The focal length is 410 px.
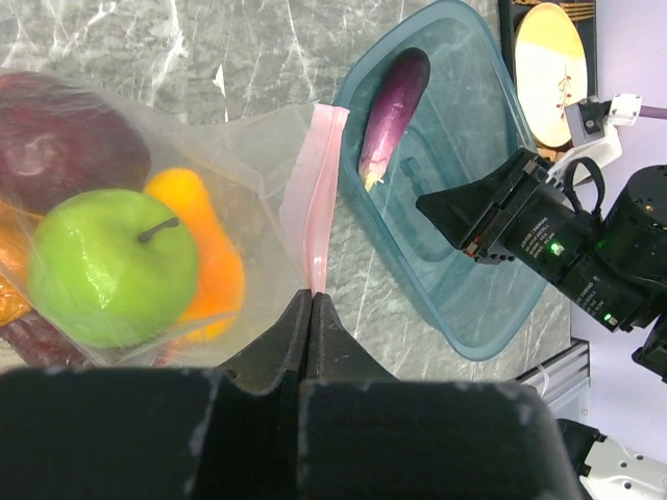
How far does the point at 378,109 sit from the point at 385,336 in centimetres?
25.4

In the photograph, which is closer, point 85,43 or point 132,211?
point 132,211

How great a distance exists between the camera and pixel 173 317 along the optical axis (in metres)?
0.229

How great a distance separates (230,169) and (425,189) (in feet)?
0.807

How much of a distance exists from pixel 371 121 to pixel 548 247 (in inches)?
8.33

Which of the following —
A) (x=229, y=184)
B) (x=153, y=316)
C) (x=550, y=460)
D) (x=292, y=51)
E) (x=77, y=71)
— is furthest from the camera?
(x=292, y=51)

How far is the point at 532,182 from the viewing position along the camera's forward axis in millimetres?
320

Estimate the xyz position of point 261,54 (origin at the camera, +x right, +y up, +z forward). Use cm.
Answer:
(-6.5, 18.2, 37.2)

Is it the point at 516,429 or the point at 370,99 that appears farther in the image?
the point at 370,99

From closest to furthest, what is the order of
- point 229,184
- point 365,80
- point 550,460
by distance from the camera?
point 550,460, point 229,184, point 365,80

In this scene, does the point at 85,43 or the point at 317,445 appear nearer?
the point at 317,445

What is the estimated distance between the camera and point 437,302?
0.527m

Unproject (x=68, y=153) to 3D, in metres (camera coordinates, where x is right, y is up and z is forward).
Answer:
(-0.170, 0.064, 0.260)

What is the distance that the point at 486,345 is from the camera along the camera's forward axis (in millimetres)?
592

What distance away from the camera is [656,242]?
0.239 meters

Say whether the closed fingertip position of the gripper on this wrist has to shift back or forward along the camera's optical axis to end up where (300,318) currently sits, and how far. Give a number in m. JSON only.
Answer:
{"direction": "back", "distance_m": 0.035}

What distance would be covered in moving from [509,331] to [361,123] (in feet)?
1.289

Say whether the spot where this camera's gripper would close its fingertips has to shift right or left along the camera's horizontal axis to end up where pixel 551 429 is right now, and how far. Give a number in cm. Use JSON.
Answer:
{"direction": "right", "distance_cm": 2.3}

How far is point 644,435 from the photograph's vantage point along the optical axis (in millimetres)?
721

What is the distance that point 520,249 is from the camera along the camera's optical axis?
0.335 meters

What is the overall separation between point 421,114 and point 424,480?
0.503 metres

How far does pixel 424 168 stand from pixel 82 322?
402 millimetres

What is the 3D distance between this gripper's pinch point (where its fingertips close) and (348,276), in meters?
0.296

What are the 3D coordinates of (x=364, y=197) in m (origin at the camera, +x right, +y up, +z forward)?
(0.035, 0.059, 0.438)

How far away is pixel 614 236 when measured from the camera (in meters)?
0.264

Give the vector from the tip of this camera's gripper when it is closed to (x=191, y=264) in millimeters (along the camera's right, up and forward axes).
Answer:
(-77, 11, 91)

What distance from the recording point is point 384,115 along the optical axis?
0.416 metres
